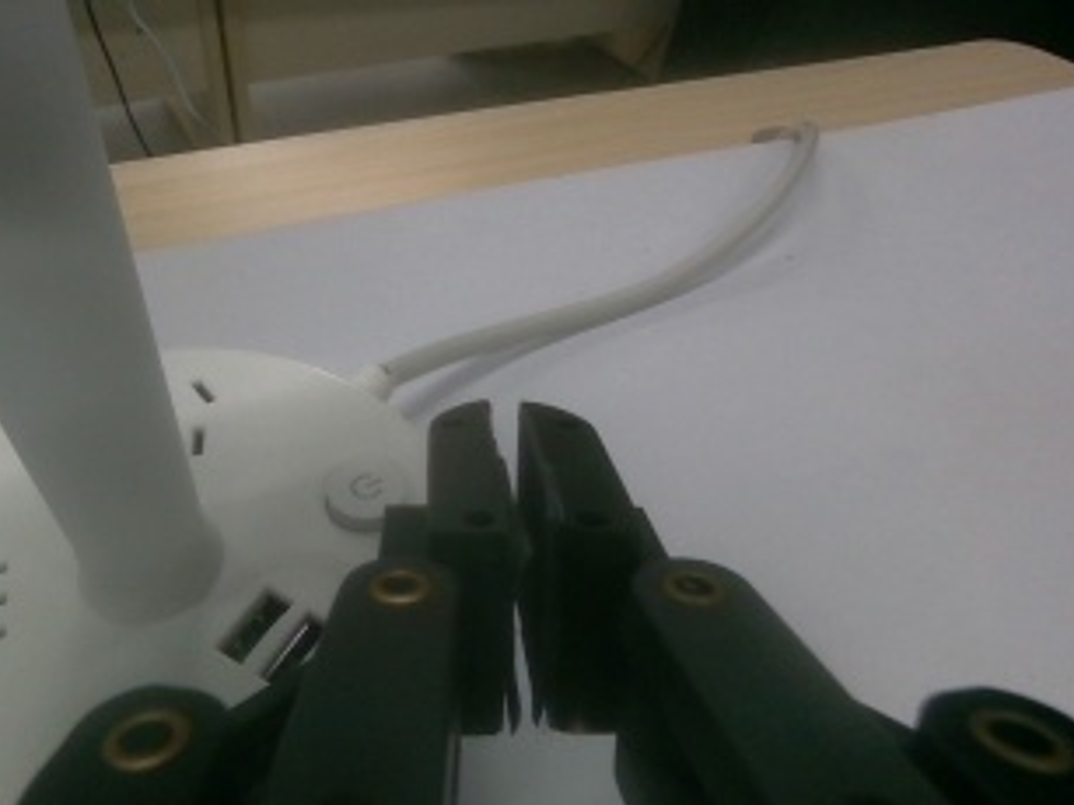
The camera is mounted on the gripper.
How far does the round button lie from the point of view of this shot?
1. 14 cm 2. 8 cm 3. 27 cm 4. 52 cm
Answer:
1
